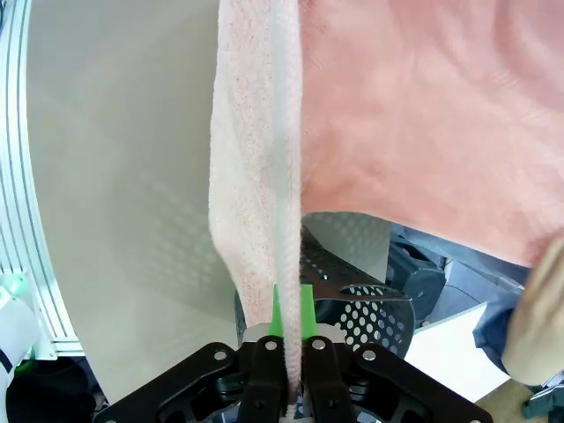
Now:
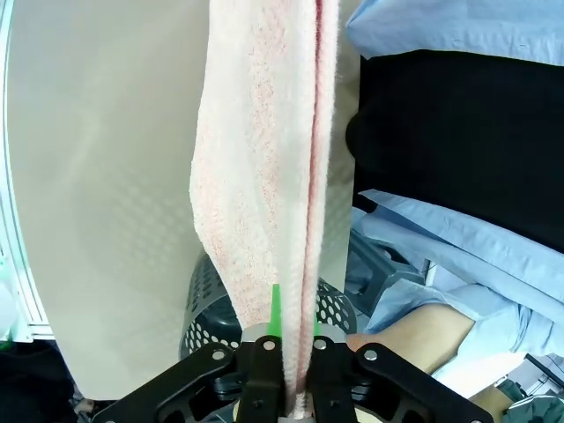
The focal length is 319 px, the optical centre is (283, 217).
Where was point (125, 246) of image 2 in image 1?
[165, 257]
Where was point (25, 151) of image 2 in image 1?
[51, 159]
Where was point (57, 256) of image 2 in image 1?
[89, 270]
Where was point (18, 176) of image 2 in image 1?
[42, 187]
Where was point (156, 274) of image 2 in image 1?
[198, 285]
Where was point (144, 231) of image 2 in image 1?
[186, 241]
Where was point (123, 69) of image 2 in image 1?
[159, 69]
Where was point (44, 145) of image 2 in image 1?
[72, 153]
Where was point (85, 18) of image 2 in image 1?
[113, 16]
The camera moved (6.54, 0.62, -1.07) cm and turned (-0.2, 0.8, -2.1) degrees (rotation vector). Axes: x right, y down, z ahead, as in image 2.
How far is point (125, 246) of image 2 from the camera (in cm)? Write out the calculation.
Match in image 1: (165, 257)
Lens distortion: too large to triangulate
Depth by eye ≈ 47.4 cm
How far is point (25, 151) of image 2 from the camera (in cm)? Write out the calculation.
Match in image 1: (51, 159)
Lens distortion: too large to triangulate
Depth by eye ≈ 37.9 cm
